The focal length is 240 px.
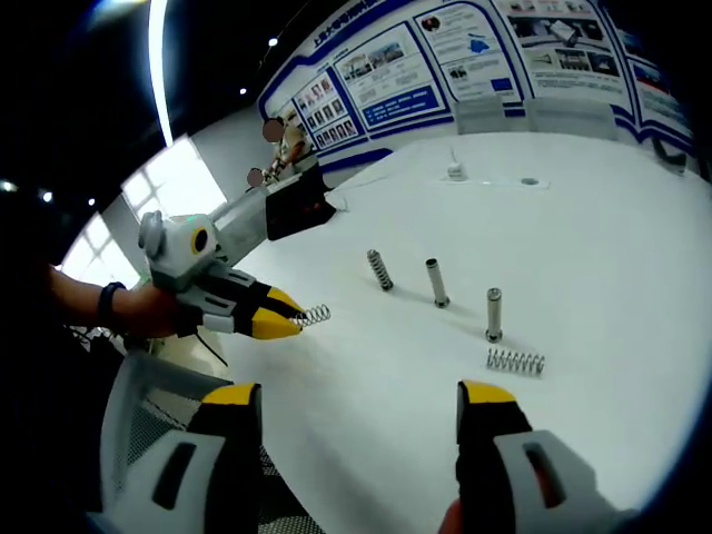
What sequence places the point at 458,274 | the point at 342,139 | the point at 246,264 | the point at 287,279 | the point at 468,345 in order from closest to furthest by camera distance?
1. the point at 468,345
2. the point at 458,274
3. the point at 287,279
4. the point at 246,264
5. the point at 342,139

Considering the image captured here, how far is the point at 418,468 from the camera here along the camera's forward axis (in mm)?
125

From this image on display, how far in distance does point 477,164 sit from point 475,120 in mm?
1441

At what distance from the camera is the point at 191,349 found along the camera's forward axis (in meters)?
1.94

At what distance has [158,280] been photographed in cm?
17.0

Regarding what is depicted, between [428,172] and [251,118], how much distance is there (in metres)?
4.77

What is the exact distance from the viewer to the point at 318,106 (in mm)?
2664

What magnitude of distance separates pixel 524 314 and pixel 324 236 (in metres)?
0.44

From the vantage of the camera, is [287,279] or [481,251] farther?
[287,279]

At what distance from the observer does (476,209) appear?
352 mm

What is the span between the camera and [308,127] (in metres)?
3.15

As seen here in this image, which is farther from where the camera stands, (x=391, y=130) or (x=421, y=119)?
(x=391, y=130)

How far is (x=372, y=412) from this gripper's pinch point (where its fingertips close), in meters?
0.08

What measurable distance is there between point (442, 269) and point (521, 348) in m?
0.14

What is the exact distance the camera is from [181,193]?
3142mm

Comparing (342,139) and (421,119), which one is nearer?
(421,119)

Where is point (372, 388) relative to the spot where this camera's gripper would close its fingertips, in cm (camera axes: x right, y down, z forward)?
(0.7, 4.4, 7.4)

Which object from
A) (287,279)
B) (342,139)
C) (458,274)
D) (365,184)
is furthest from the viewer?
(342,139)

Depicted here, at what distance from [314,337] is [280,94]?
14.035 ft

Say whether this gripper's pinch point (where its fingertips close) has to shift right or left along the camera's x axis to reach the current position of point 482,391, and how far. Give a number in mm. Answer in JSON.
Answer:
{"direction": "right", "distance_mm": 47}

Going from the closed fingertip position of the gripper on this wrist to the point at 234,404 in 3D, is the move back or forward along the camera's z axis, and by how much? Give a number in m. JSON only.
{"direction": "back", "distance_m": 0.052}

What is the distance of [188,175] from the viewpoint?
10.276ft

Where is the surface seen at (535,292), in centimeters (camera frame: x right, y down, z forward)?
(18.2, 1.7, 19.3)

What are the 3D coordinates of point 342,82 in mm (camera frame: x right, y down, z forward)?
(-220, -2365, 2146)

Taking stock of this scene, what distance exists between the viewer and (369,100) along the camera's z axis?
2.15 meters

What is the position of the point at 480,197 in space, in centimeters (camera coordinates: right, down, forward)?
(22.4, -14.6, 37.9)

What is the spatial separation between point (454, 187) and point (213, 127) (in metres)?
4.82
